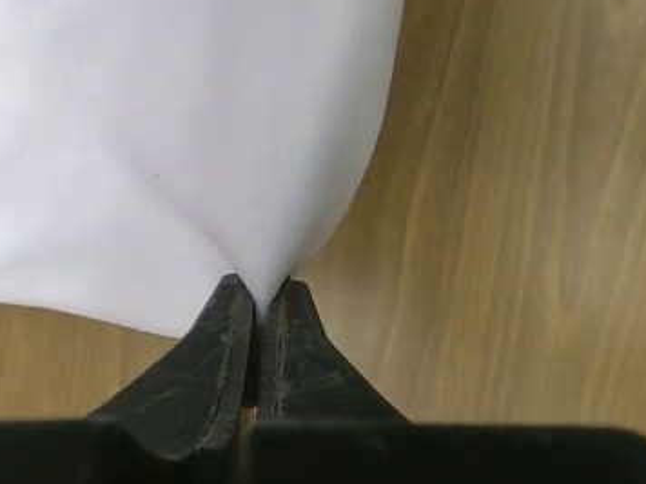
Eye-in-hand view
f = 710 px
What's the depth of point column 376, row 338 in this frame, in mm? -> around 242 millimeters
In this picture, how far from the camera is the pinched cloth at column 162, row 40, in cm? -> around 20.7 centimeters
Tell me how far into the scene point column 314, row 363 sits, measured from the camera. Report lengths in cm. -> around 9.5 centimeters
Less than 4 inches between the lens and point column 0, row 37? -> no
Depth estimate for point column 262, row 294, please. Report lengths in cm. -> around 12.8 centimeters
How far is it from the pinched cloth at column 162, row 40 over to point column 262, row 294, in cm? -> around 11.1 centimeters
